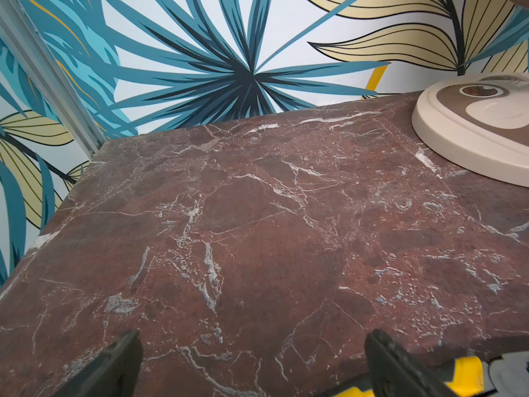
(1) Horizontal alignment with the pliers near column 515, row 383 requires moving which way, left or right? Tell me briefly.
Solution: The pliers near column 515, row 383 lies to the gripper's right.
(2) Looking down the gripper's axis, how far ahead of the tips is the pliers near column 515, row 383? Roughly is fine. Tell me briefly.
Solution: The approach-axis offset between the TCP and the pliers near column 515, row 383 is 9mm.
